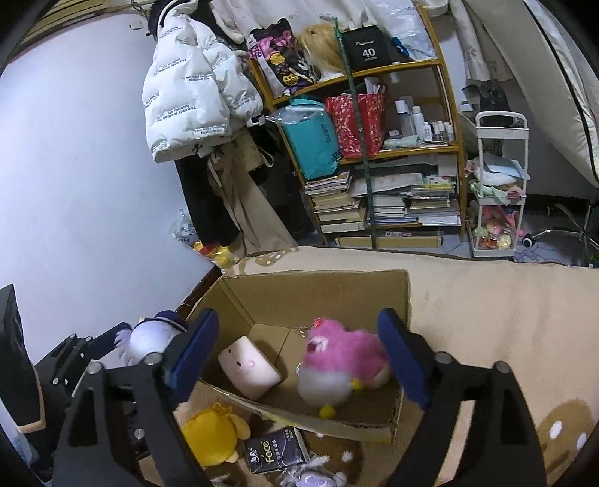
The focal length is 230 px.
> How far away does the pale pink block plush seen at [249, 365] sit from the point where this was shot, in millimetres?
About 236 millimetres from the camera.
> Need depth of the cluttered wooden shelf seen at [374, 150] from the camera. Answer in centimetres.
Close to 77.5 centimetres.
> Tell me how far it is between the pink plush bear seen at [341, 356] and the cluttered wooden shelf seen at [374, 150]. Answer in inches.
My estimate is 30.5 inches.
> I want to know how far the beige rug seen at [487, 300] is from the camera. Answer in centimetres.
The camera is 23.3 centimetres from the beige rug seen at [487, 300].
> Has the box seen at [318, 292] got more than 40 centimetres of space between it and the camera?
No
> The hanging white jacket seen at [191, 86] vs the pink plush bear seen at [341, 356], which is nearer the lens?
The pink plush bear is closer to the camera.
